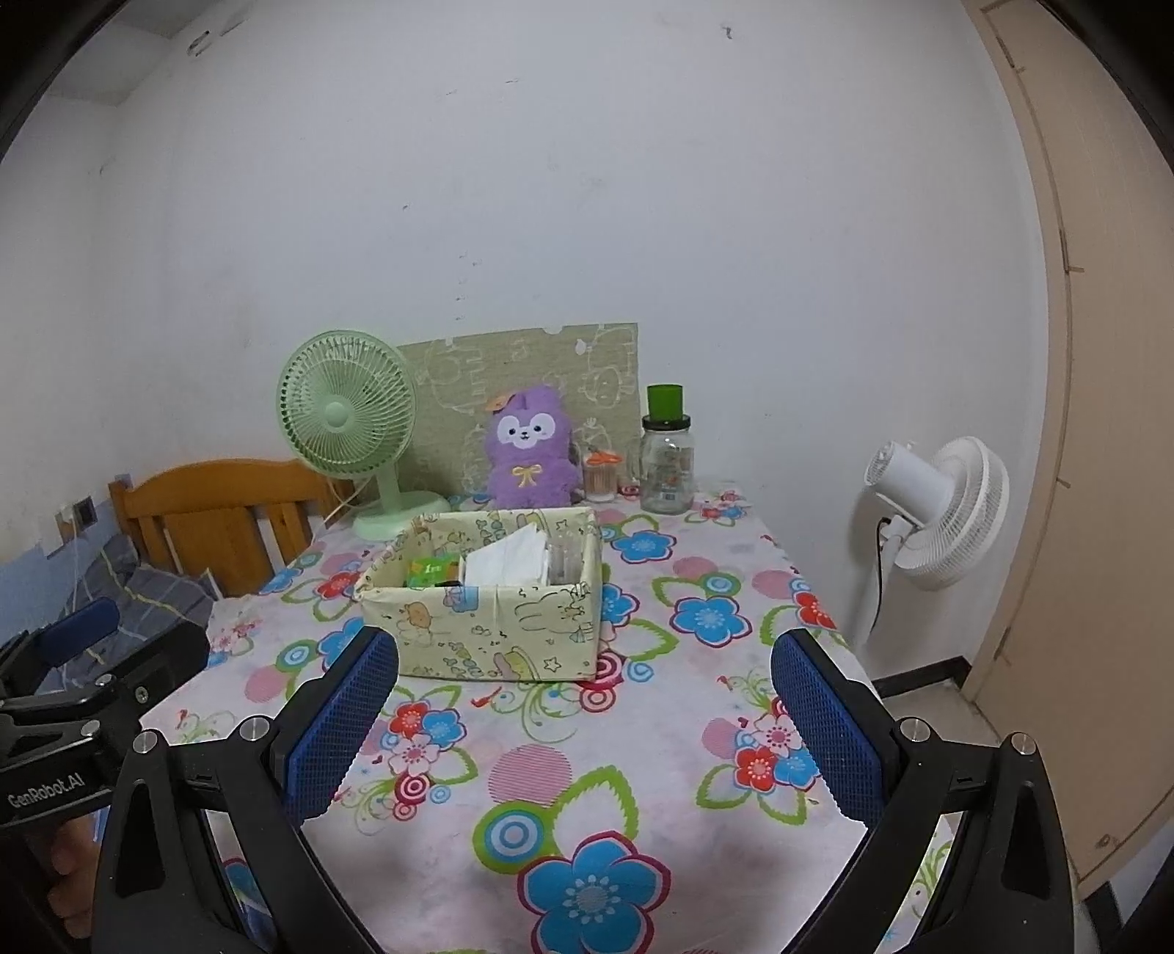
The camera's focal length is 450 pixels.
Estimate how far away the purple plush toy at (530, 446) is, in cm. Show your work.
Actual size ≈ 13.1 cm
Edge pixels: (486, 448), (568, 445)
Size in pixels = √((568 - 486)² + (448 - 445)²) = 82 px
Distance from the camera = focal length × actual size / size in pixels = 450 × 13.1 / 82 = 71.9 cm
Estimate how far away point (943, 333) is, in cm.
66.5
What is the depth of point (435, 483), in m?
0.81
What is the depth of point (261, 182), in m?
0.57
